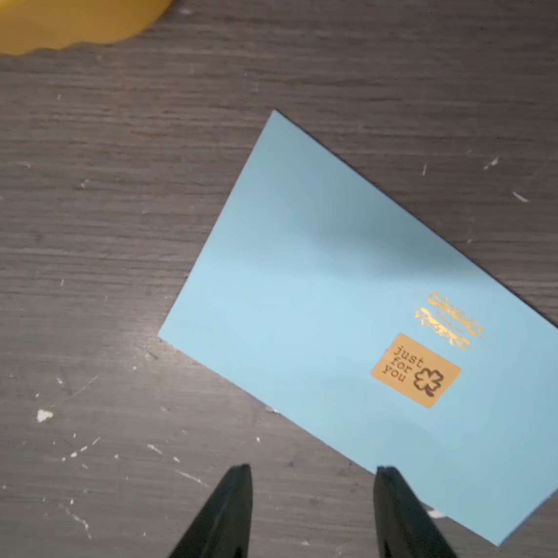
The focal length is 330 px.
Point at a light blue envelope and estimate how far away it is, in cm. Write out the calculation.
Position in the image: (321, 273)
Endpoints: (326, 443), (468, 259)
Size in the image = sqrt((468 - 326)^2 + (443 - 259)^2) = 232 px
True size: about 11.5 cm
Depth = focal length * true size / size in the image = 330 * 11.5 / 232 = 16.4 cm
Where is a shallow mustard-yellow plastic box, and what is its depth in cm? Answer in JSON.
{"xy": [38, 29], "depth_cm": 10.5}
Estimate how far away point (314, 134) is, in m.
0.131
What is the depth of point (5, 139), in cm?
14.0
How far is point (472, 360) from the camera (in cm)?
15.8
